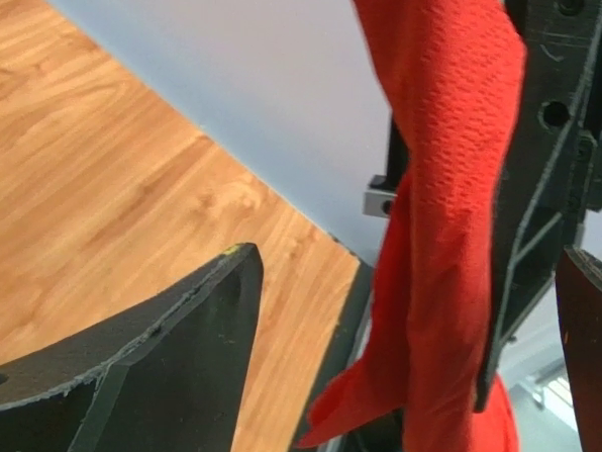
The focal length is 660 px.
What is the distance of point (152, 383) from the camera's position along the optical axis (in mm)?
92

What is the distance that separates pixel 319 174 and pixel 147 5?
11.92 inches

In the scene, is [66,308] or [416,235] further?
[66,308]

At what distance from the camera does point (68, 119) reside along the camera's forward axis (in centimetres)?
72.1

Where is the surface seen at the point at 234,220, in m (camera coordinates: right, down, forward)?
(-0.073, -0.007, 0.782)

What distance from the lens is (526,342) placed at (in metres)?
0.88

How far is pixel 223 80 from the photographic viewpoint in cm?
86.4

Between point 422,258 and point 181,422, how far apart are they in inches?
2.64

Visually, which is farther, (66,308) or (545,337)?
(545,337)

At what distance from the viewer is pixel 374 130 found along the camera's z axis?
0.84m

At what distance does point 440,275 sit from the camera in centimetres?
14.9

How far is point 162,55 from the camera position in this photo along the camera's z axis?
87.3 centimetres

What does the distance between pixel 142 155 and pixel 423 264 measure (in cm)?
64.7

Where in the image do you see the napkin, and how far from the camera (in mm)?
[445,114], 130 mm

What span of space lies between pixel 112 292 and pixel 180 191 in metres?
0.17

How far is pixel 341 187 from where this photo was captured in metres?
0.89

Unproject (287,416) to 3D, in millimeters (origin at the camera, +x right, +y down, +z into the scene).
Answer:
(-10, 183, 660)
